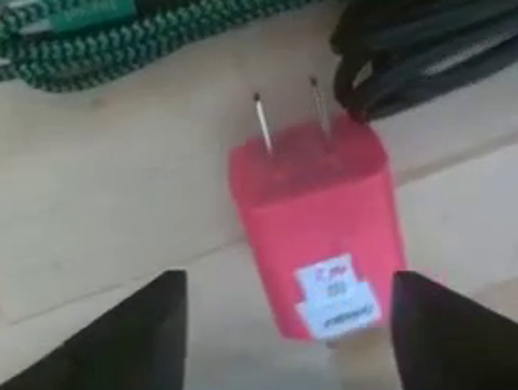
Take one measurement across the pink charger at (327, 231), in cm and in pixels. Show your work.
Physical size ~ 4.9 cm
Edges: (294, 125), (357, 328)
Size in pixels = sqrt((357 - 294)**2 + (328 - 125)**2) = 213 px
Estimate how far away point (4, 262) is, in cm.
16.2
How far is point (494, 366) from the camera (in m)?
0.07
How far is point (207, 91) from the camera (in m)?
0.14
